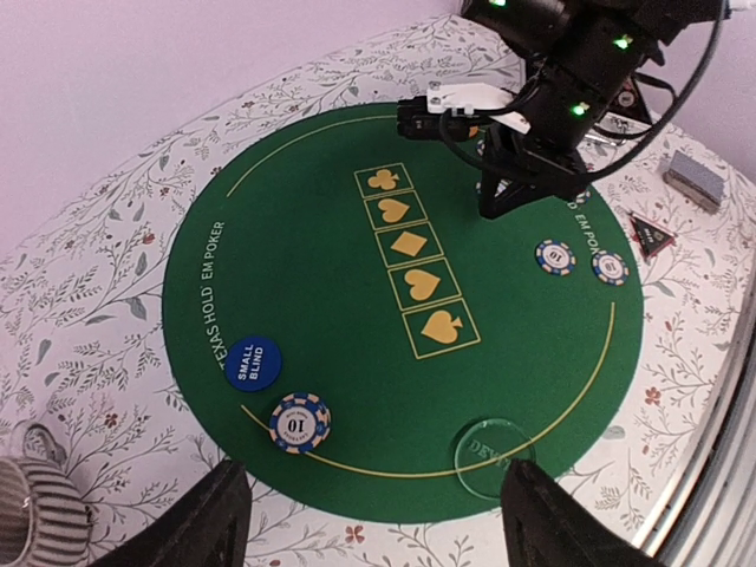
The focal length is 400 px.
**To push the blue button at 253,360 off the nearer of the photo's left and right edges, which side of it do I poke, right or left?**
right

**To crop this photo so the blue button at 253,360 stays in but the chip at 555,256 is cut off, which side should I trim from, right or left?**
right

